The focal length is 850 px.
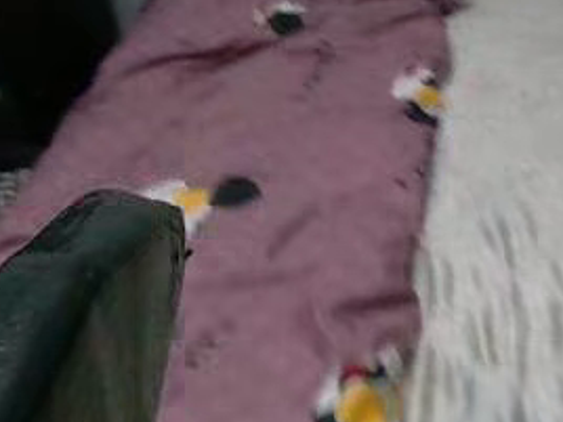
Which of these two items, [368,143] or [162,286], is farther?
[368,143]

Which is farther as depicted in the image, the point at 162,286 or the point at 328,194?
the point at 328,194

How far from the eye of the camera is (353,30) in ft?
3.550

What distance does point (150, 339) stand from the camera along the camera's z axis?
0.308ft

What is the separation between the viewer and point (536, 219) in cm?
72.7

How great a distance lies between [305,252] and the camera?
71.7 centimetres

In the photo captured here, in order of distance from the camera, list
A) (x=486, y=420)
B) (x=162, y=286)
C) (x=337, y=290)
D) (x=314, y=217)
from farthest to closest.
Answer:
(x=314, y=217), (x=337, y=290), (x=486, y=420), (x=162, y=286)

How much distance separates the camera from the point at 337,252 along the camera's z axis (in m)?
0.704

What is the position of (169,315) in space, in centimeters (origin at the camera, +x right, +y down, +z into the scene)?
(-1.3, 1.2, 10.3)

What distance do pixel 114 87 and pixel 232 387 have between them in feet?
1.890

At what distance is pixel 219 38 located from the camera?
3.614ft

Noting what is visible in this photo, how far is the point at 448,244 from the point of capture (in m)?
0.725

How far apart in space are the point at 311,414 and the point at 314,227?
0.231m

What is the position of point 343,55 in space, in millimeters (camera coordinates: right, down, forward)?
(77, -190, 1037)

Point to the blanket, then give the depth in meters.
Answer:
[282, 301], 0.666 meters

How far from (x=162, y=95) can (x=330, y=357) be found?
535mm

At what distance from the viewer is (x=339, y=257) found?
2.297ft

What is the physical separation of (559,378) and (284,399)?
186mm
